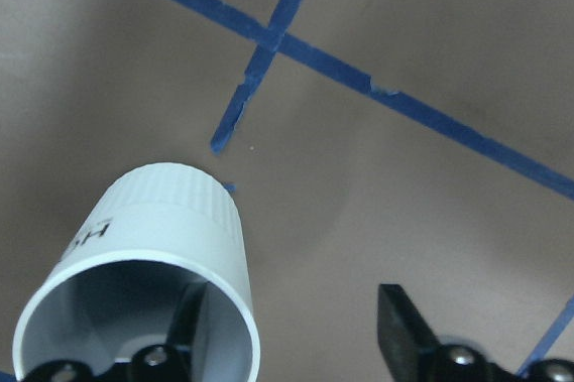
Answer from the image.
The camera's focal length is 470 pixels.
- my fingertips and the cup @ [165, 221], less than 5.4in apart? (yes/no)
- Yes
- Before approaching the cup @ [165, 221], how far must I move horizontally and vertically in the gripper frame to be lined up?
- Left by 1.8in, up by 1.0in
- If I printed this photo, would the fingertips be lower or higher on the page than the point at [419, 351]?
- Higher
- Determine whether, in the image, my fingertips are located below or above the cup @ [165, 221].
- Below
